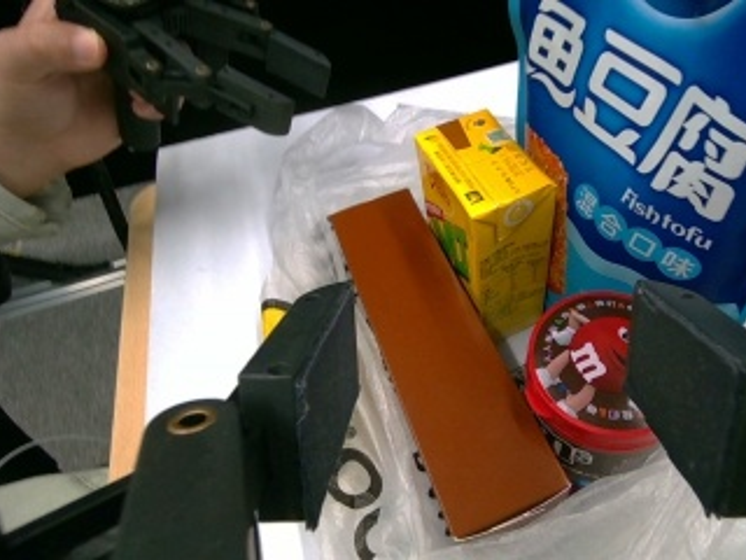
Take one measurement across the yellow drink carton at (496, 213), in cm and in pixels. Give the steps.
True size ≈ 10.0 cm
Opposite edges: (445, 125), (544, 294)
Size in the image = √((544 − 445)² + (294 − 125)²) = 196 px
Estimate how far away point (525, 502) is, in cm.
18.5
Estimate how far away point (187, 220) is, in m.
0.373
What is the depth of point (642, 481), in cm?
21.3
